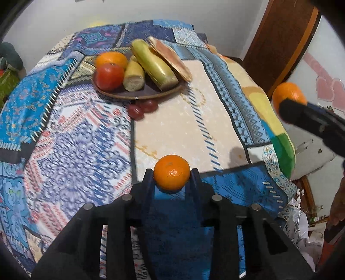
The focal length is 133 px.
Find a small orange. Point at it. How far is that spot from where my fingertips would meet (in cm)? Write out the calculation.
Where the fingertips would meet: pixel (172, 173), depth ≈ 13.1 cm
Small orange: pixel (172, 173), depth ≈ 10.5 cm
Ahead = object depth - fingertip depth = 10.5 - 13.1 = -2.6 cm
Right of the fingertips ≈ 0.0 cm
Down from the fingertips ≈ -0.7 cm
Distance = sqrt(ahead^2 + right^2 + down^2) = sqrt((-2.6)^2 + 0.0^2 + (-0.7)^2) = 2.7 cm
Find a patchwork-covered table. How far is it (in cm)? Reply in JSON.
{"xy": [75, 138], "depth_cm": 15.2}
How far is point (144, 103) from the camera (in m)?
0.19
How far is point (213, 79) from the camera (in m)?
0.28
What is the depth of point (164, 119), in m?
0.19
